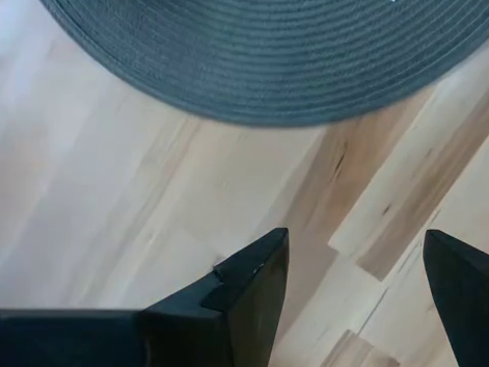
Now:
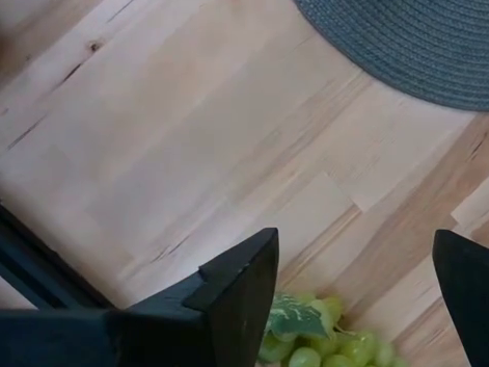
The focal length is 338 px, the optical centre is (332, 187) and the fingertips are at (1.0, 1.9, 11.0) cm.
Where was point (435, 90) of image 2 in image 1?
[271, 113]
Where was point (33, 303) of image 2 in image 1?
out of view
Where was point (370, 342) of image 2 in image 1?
out of view
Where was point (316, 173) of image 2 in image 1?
[172, 230]
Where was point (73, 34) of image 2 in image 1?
out of view
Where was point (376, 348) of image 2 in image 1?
out of view
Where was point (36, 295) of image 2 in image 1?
out of view
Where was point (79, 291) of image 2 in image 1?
out of view
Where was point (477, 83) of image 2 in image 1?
[318, 91]
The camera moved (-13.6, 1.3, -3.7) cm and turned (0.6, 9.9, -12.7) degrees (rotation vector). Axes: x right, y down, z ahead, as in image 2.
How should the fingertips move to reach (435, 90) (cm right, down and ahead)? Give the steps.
Same point in image 1: (271, 113)
Lens distortion: small
With the camera's turn undone = (271, 113) rotated by (-0.6, -9.9, 12.7) degrees = (227, 95)
Shift in x = 227 - 435 = -208 px
Pixels from centre = 227 - 332 = -105 px
Depth = (focal length * move right - pixels from centre * move ahead) / shift = (338 * (-13.6) - (-105) * (-3.7)) / (-208) = (-4596.8 - 388.5) / (-208) = -4985.3 / (-208) = 24.0 cm
Right of the camera = (x - centre x) * depth / focal length = (435 - 332) * 24.0 / 338 = 7.3 cm
Down from the camera = (y - centre y) * depth / focal length = (90 - 187) * 24.0 / 338 = -6.9 cm
From the fingertips = (right, down, depth) - fingertips = (7.3, -6.9, 24.0) - (1.0, 1.9, 11.0) = (6.3, -8.8, 13.0) cm
Would the fingertips close on that exact spot? no
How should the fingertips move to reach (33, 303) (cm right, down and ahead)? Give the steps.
Same point in image 1: out of view, so can't triangulate
Estimated depth ~ 21.2 cm
Right of the camera ~ -19.0 cm
Down from the camera ~ 7.4 cm
From the fingertips = (right, down, depth) - fingertips = (-19.0, 7.4, 21.2) - (1.0, 1.9, 11.0) = (-20.0, 5.5, 10.2) cm
Would the fingertips close on that exact spot? no
